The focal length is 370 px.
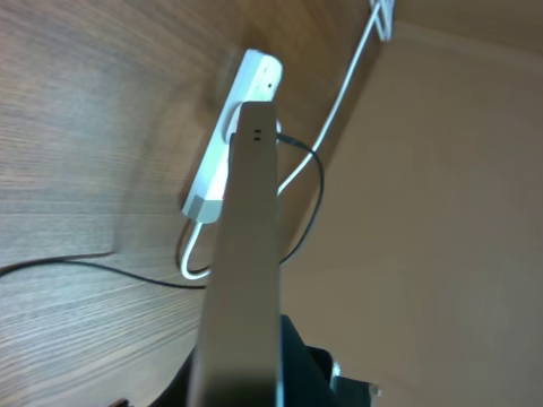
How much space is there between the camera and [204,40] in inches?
13.18

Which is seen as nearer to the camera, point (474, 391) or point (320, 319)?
point (474, 391)

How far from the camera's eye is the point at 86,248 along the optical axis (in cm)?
33.1

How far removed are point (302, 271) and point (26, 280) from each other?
601 mm

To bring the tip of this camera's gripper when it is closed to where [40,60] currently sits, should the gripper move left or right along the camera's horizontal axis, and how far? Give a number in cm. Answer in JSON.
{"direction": "left", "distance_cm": 14.2}

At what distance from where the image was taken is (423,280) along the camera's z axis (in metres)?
0.71

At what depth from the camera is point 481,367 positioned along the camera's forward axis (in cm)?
67.5

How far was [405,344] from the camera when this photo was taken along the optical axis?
0.73 m

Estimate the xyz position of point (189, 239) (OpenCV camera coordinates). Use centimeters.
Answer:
(-10.5, 4.5, 46.3)

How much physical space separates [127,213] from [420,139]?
0.57 meters

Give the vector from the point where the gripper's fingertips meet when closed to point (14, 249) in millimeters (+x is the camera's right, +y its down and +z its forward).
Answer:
(-193, 1, 176)

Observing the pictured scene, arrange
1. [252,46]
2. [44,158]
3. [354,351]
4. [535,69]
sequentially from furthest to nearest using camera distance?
[354,351] → [535,69] → [252,46] → [44,158]

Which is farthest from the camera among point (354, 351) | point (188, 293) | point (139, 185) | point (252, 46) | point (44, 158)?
point (354, 351)

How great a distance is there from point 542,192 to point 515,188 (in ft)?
0.13

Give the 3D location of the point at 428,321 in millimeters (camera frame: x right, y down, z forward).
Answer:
(298, 226, 712)

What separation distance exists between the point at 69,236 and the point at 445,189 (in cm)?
62.9

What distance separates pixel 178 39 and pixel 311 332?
68.4 centimetres

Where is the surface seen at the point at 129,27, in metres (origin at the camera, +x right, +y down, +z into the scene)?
(-0.106, -0.132, 0.268)

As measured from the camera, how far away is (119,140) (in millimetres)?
306

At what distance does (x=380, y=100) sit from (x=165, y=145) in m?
0.52

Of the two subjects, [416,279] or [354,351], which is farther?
[354,351]

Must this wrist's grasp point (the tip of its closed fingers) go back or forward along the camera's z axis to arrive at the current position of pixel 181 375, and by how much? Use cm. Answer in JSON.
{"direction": "back", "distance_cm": 3.2}

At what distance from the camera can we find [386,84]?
73.2cm

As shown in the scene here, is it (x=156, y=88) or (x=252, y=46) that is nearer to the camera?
(x=156, y=88)

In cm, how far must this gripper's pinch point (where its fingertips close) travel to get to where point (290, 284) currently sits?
75.5

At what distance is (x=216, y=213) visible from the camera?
447mm

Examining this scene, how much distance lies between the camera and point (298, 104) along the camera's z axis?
545mm
